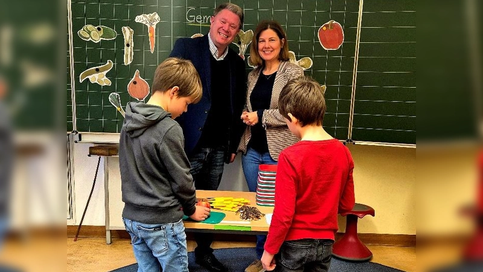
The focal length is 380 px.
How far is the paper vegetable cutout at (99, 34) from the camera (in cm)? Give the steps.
Edges: (77, 32), (117, 35)
Real span ≈ 29.1 cm
Span in pixels = √((117 - 77)² + (35 - 32)²) = 40 px
Depth = focal length · real span / span in pixels = 380 · 29.1 / 40 = 276.4 cm
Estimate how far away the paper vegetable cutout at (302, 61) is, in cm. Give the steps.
Edges: (289, 57), (312, 65)
Real span ≈ 18.6 cm
Span in pixels = √((312 - 289)² + (65 - 57)²) = 24 px
Depth = focal length · real span / span in pixels = 380 · 18.6 / 24 = 294.5 cm
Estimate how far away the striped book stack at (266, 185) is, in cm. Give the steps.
Edges: (267, 164), (264, 206)
Real span ≈ 21.7 cm
Span in pixels = √((267 - 264)² + (206 - 164)²) = 42 px
Depth = focal length · real span / span in pixels = 380 · 21.7 / 42 = 196.3 cm
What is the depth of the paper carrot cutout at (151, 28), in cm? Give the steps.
Edges: (135, 17), (153, 52)
Real span ≈ 28.8 cm
Span in pixels = √((153 - 135)² + (52 - 17)²) = 39 px
Depth = focal length · real span / span in pixels = 380 · 28.8 / 39 = 280.6 cm
